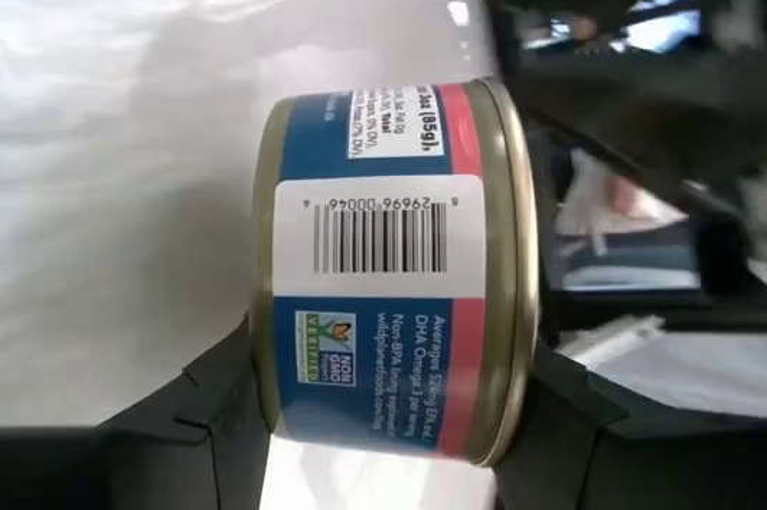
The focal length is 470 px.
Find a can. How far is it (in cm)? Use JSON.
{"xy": [395, 307], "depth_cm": 7.4}
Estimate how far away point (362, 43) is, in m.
0.249
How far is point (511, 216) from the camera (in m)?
0.072
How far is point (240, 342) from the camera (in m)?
0.087
